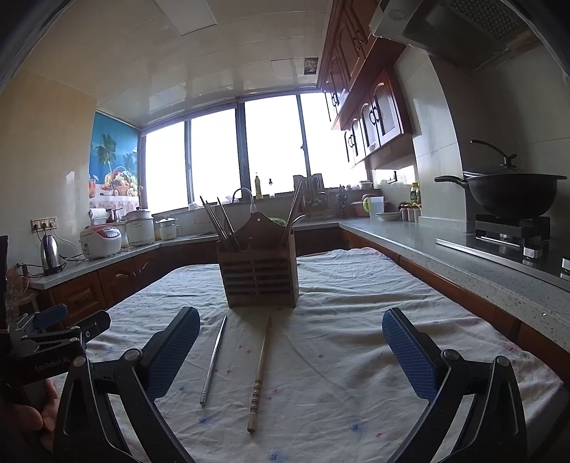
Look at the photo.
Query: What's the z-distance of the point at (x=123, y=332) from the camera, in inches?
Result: About 12.0 inches
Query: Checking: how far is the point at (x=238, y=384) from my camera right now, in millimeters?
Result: About 205 millimeters
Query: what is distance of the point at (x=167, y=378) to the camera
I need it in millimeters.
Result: About 66 millimeters
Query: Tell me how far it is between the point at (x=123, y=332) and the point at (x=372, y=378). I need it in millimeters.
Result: About 422 millimeters
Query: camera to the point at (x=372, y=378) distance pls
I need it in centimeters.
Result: About 18.9 centimeters
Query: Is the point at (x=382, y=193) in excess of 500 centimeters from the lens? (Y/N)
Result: N
